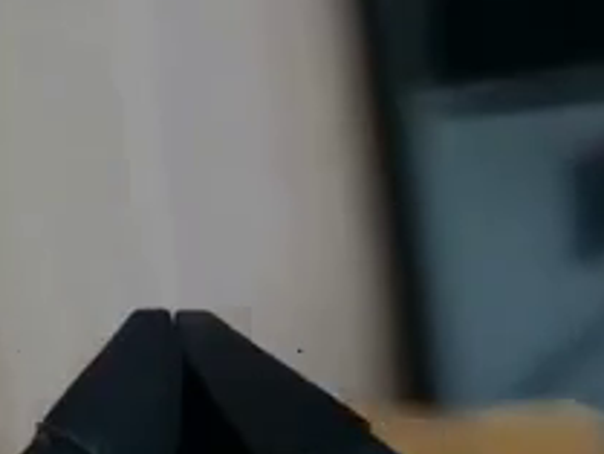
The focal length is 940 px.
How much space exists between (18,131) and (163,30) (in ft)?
0.24

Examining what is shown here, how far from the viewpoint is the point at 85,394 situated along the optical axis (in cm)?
7.9

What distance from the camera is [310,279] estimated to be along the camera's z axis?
1.225 feet

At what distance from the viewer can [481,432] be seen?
14.45 inches

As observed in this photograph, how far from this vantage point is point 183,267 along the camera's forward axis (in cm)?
30.5

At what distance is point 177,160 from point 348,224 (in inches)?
4.50

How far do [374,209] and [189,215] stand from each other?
0.13 m

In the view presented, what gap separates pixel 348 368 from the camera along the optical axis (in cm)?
39.6

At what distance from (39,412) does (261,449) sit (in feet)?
0.63

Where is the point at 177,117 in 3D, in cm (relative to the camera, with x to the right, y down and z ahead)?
(-4.0, -3.6, 30.4)

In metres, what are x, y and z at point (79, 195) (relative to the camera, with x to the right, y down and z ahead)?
(-0.063, -0.009, 0.263)

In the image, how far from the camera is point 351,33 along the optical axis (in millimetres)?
408

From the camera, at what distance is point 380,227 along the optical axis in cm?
42.5

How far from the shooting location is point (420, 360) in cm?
43.4

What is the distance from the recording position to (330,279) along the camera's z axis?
0.39 m

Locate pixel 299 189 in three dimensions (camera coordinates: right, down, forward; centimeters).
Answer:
(-0.3, -1.4, 36.9)
